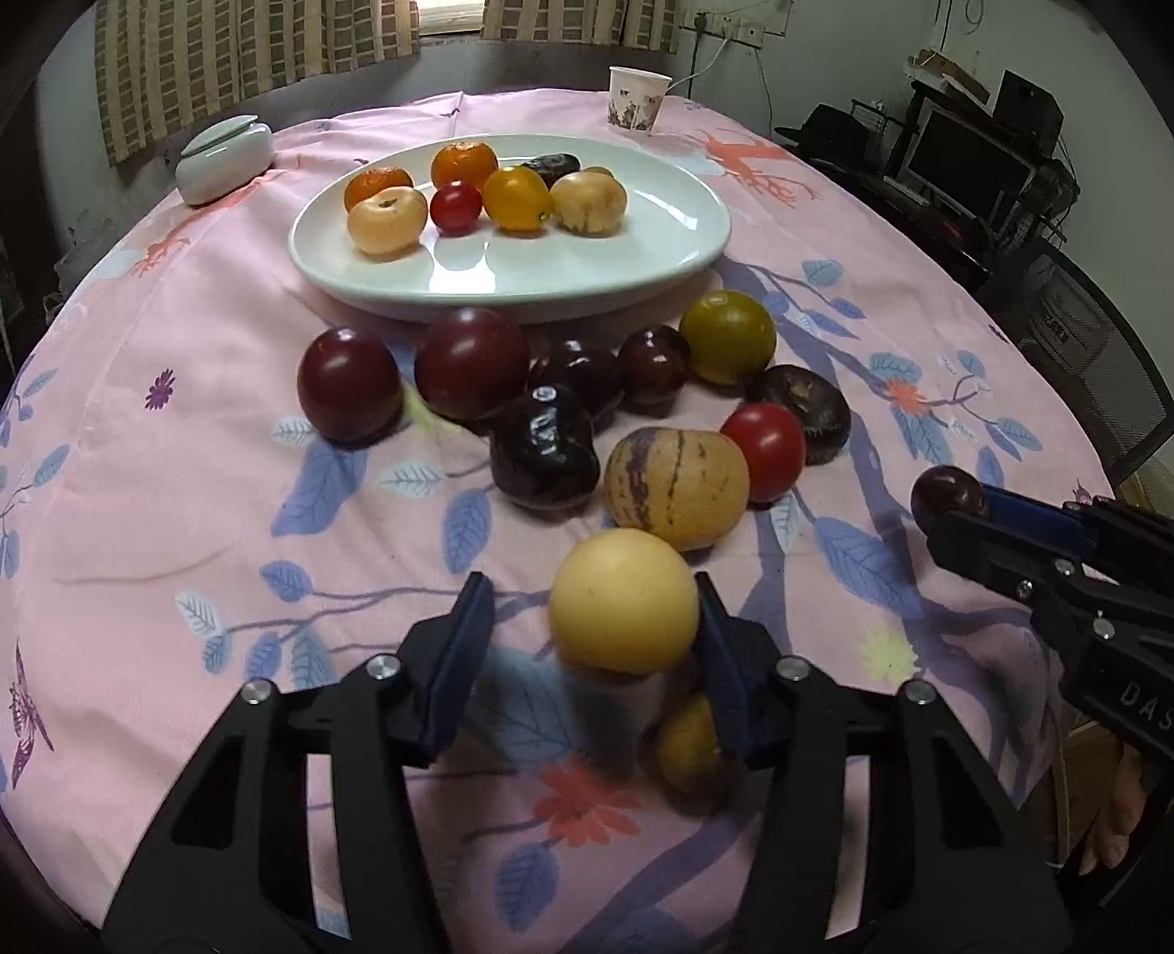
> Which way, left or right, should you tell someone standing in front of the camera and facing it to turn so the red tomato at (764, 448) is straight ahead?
left
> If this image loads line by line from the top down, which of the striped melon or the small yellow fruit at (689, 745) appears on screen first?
the striped melon
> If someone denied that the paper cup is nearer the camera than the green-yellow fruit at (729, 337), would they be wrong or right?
right
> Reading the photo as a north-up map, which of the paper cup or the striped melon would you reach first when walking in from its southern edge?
the striped melon
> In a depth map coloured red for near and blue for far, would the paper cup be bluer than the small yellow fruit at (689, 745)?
yes
